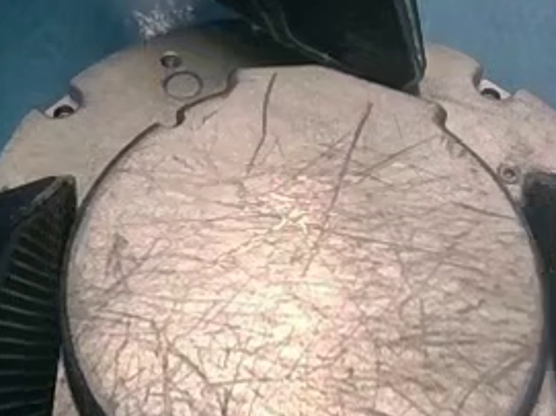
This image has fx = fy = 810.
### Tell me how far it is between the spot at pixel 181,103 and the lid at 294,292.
3.4 cm.

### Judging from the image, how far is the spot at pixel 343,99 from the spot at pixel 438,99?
1.7 cm.

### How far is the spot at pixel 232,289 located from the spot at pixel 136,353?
1.3 cm.

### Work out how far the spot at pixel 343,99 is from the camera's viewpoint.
10.5 cm.

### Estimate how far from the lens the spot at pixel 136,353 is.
8.7 cm.

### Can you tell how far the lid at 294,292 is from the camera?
9.2 cm.

